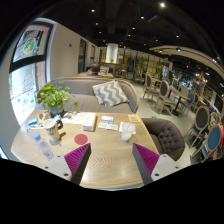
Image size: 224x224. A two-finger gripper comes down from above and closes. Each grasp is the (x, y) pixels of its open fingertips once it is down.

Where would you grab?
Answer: [[121, 131], [133, 134]]

